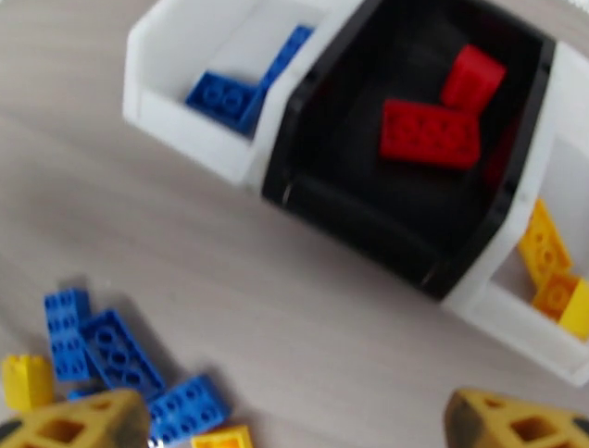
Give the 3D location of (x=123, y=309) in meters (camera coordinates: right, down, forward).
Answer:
(-0.119, 0.059, 0.245)

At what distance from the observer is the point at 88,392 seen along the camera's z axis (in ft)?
0.699

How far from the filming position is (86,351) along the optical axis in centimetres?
22.0

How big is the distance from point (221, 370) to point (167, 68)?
0.684ft

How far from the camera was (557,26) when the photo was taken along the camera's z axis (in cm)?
27.6

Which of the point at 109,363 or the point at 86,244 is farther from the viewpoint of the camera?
the point at 86,244

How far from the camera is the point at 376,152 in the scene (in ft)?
0.826

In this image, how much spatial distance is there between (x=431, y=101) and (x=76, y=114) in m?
0.294

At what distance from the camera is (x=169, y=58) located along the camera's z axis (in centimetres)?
24.6

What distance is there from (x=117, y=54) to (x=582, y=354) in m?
0.432

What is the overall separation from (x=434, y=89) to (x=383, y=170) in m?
0.080

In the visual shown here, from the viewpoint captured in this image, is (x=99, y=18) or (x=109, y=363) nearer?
(x=109, y=363)

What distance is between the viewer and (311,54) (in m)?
0.189

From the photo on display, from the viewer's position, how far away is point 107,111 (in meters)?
0.287

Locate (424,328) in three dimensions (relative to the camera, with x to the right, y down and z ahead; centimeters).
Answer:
(8.0, 6.4, 22.5)

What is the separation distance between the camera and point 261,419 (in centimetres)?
22.0

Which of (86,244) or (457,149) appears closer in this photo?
(457,149)

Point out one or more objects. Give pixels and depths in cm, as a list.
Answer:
- black bin (349, 208): 20.2 cm
